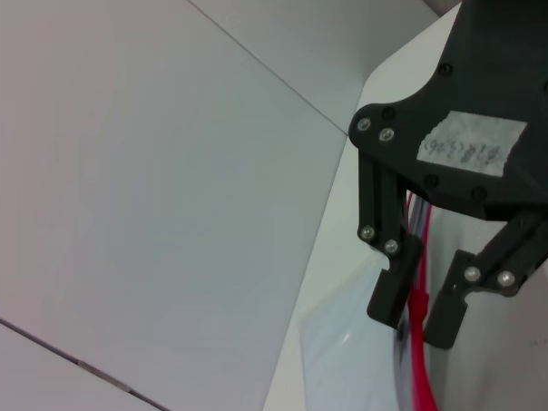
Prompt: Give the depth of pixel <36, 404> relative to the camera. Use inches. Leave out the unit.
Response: 17

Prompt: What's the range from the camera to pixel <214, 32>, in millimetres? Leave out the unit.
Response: 632

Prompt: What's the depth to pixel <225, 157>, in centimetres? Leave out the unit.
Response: 59

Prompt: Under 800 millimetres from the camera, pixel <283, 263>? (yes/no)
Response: yes

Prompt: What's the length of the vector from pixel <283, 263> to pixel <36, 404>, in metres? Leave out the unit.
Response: 0.27

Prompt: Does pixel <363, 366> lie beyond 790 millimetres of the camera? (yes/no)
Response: no

